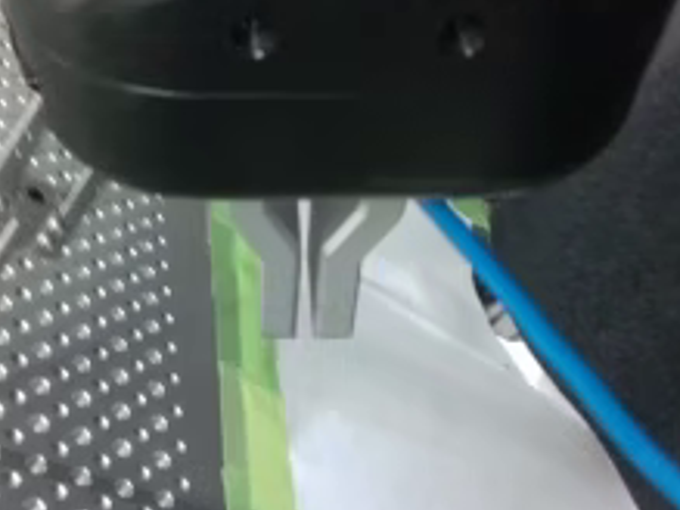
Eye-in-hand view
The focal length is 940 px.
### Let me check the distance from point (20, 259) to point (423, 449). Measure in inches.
10.5 inches.

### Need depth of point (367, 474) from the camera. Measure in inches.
20.2 inches.

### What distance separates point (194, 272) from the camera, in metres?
0.526 metres.

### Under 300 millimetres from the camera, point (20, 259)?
No.

